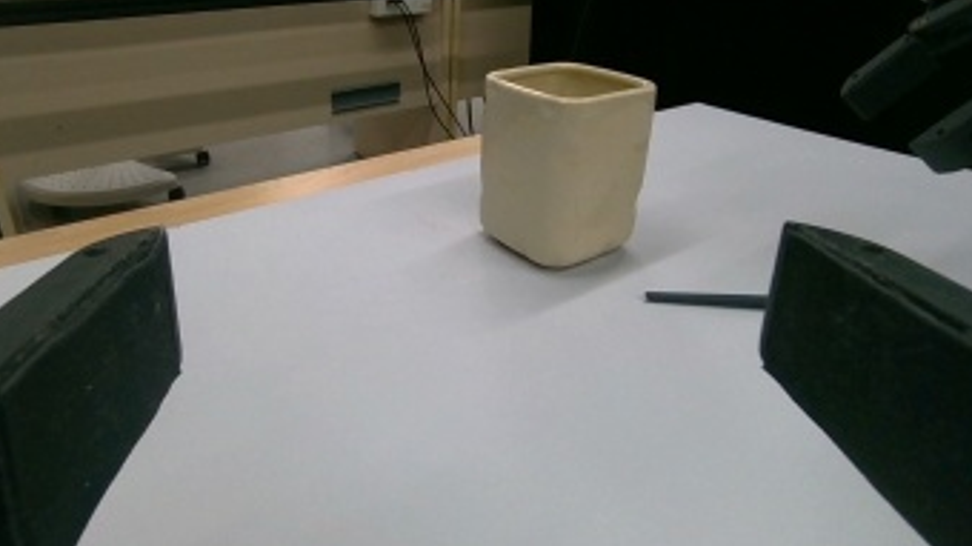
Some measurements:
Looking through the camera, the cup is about 0.34 m away.
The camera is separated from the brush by 0.34 m.
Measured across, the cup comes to 0.10 m.
